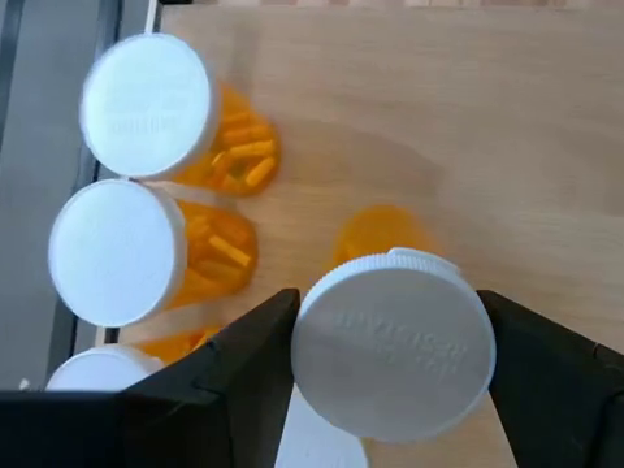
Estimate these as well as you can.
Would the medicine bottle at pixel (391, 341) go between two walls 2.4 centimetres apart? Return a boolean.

False

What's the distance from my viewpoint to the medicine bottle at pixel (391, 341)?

3.5 inches

